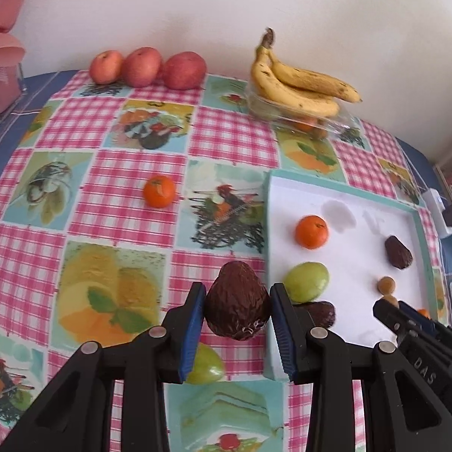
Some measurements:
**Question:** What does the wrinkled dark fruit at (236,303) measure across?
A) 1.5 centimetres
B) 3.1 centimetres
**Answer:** B) 3.1 centimetres

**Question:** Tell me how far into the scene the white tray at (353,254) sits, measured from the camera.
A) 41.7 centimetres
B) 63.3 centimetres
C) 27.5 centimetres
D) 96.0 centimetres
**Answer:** C) 27.5 centimetres

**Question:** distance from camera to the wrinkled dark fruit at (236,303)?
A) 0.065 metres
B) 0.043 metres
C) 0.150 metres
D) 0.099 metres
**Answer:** D) 0.099 metres

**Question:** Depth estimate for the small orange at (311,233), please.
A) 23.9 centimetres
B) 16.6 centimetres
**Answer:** A) 23.9 centimetres

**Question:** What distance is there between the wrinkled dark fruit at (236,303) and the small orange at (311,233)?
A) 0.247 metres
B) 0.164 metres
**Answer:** B) 0.164 metres

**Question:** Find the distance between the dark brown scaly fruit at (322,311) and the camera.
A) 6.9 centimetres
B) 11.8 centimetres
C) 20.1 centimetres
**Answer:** C) 20.1 centimetres

